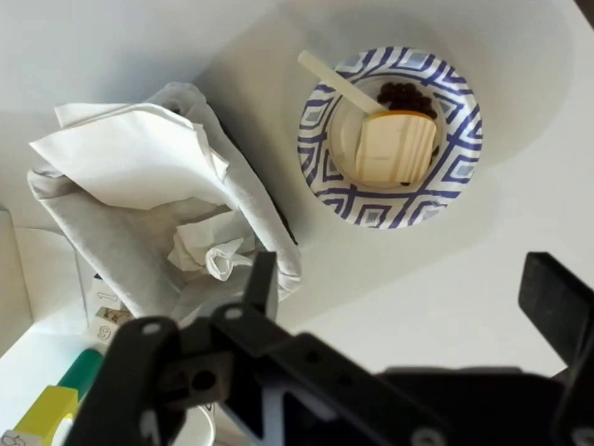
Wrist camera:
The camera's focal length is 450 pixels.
From the lens, the surface at (236,219) is about 0.407 m away.
The Euclidean distance from the surface at (143,40) to the surface at (26,298) measures 0.294 m.
The z-distance from the camera to the surface at (93,237) is 0.365 m.
Measured from the camera, the closer of the surface at (26,298) and the surface at (143,40) is the surface at (143,40).
The distance from the surface at (93,237) to the surface at (236,219) is 0.116 m.
From where the picture was taken, the surface at (74,286) is about 0.476 m away.
A straight line from the surface at (337,331) to the surface at (212,171) would be 0.247 m long.
